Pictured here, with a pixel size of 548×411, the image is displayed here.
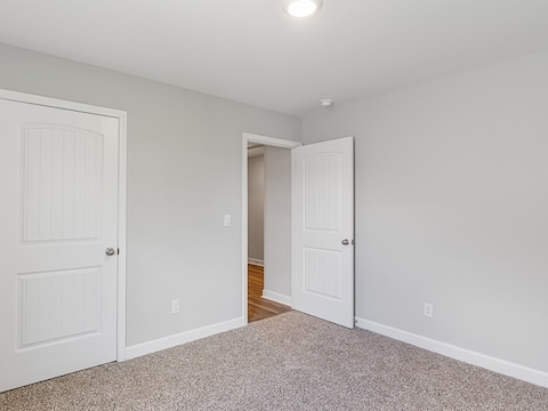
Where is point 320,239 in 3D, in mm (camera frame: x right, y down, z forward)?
(503, 372, 3795)

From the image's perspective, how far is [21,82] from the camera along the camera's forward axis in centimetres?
226

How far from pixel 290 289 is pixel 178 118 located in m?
2.45

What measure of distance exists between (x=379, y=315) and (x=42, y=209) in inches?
121

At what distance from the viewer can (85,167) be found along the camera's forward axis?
2.51 m

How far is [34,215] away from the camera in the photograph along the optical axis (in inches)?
90.4

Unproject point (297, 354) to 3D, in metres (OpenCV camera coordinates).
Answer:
(0.19, 1.25, 2.88)

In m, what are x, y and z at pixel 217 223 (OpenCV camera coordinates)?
(-0.57, 0.18, 3.38)

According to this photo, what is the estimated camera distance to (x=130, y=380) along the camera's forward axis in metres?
2.40

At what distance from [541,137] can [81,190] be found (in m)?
3.34

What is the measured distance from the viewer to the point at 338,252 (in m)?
3.63

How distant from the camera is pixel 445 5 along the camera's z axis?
74.6 inches

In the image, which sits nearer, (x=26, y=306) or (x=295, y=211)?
(x=26, y=306)

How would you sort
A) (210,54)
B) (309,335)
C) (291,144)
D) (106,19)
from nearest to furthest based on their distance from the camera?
1. (106,19)
2. (210,54)
3. (309,335)
4. (291,144)

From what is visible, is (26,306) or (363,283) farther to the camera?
(363,283)

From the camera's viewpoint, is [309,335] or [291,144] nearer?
[309,335]

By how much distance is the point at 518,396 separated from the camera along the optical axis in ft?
7.71

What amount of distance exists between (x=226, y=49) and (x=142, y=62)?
0.69 meters

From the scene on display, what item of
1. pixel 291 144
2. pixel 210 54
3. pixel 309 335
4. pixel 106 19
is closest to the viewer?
pixel 106 19

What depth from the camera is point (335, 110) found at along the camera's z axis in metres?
3.78

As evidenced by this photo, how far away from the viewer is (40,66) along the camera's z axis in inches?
92.0

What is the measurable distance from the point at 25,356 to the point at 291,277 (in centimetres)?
276

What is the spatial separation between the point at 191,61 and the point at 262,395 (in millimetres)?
2420
